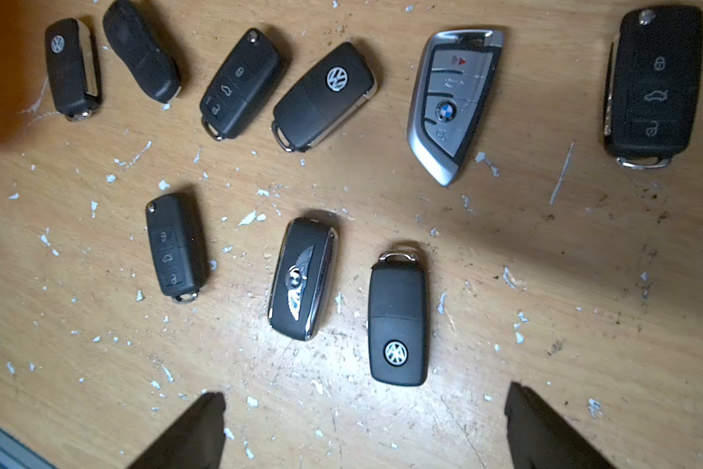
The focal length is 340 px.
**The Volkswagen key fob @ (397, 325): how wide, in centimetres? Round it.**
~3 cm.

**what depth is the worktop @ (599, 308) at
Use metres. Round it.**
~0.17 m.

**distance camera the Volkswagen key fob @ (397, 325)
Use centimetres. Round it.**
~18 cm.

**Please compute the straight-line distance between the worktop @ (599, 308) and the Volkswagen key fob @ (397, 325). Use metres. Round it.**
~0.10 m.

